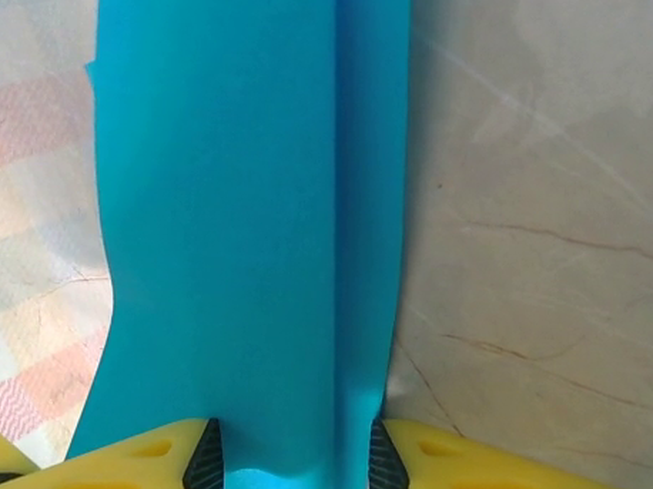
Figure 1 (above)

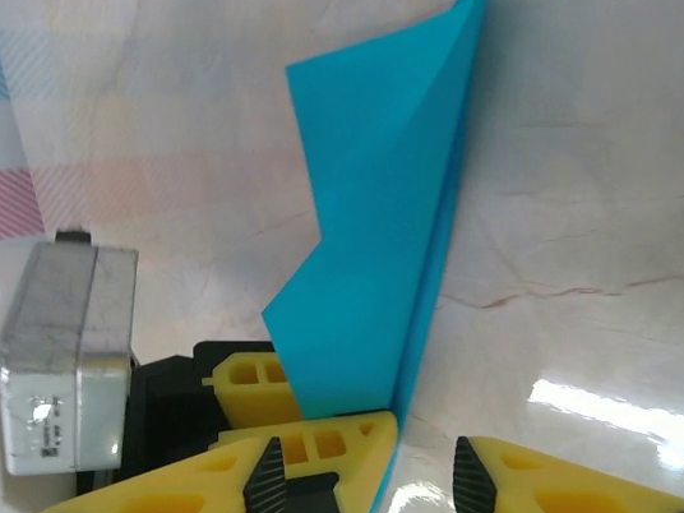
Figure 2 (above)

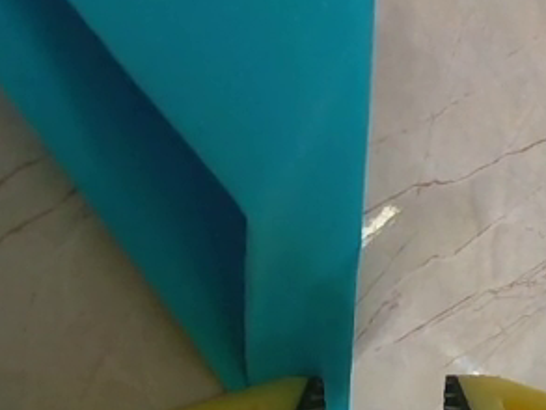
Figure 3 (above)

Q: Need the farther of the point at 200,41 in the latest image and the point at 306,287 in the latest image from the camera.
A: point at 306,287 in the latest image
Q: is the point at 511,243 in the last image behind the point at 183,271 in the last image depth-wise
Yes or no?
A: yes
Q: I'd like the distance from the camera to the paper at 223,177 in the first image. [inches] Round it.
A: 3
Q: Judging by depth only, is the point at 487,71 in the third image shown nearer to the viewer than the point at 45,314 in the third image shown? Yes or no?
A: no
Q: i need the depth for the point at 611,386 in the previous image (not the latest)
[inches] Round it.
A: 5
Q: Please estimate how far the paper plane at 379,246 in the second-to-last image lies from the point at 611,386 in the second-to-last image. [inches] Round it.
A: 3
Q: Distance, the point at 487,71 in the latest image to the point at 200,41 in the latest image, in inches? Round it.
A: 2
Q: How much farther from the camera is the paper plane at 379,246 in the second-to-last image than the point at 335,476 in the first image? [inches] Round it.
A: 2
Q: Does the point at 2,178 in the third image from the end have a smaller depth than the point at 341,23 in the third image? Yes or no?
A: no
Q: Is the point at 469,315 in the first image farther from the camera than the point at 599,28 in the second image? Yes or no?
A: no
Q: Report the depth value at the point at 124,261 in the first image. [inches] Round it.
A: 3
